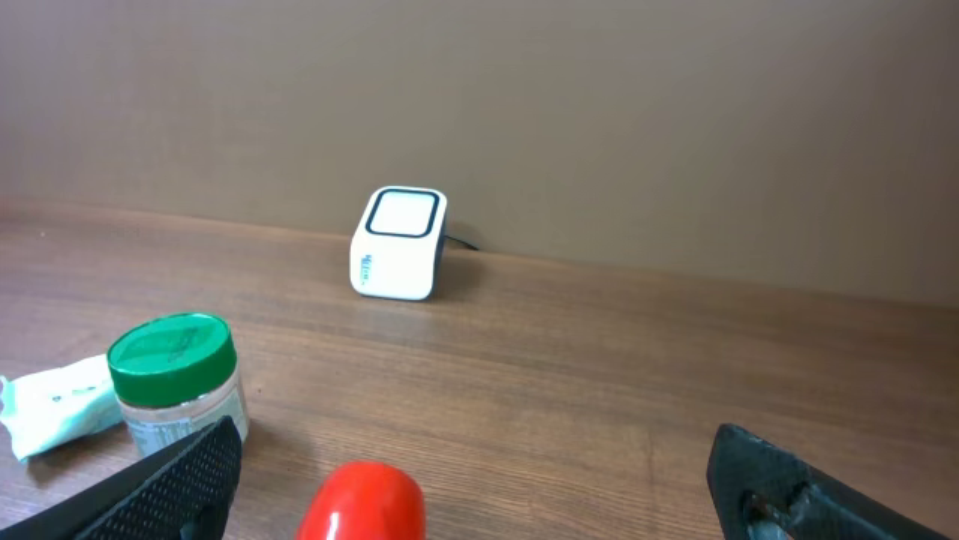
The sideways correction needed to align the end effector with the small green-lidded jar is 17.4 centimetres left.
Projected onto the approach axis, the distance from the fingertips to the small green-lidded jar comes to 15.6 centimetres.
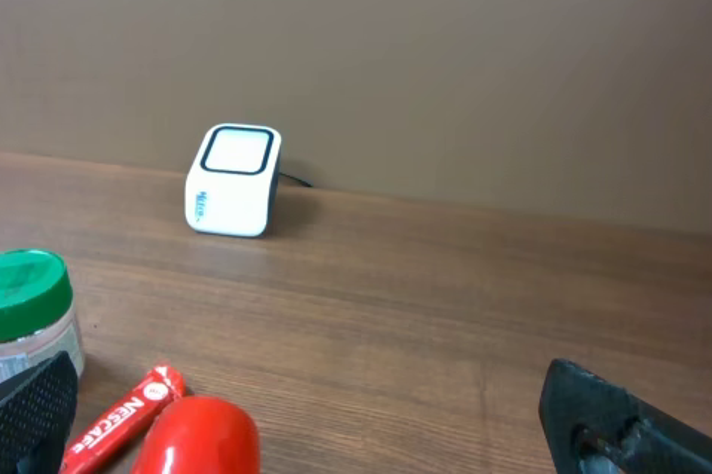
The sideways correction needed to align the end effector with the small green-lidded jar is 17.5 centimetres left.
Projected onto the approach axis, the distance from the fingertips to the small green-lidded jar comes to 15.7 centimetres.
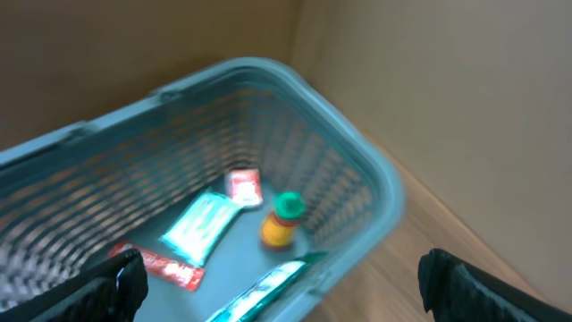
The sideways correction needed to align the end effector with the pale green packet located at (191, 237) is 16.1 centimetres left.
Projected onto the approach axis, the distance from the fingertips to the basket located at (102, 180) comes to 25.0 centimetres.
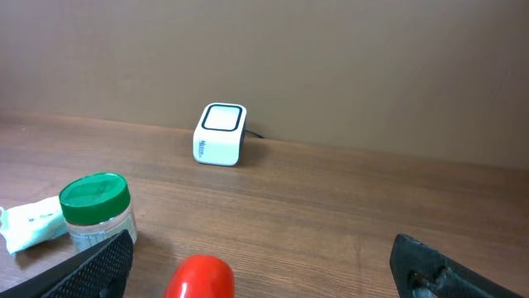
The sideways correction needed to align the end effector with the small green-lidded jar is 17.4 centimetres left.
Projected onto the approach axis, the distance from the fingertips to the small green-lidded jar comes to 15.6 centimetres.
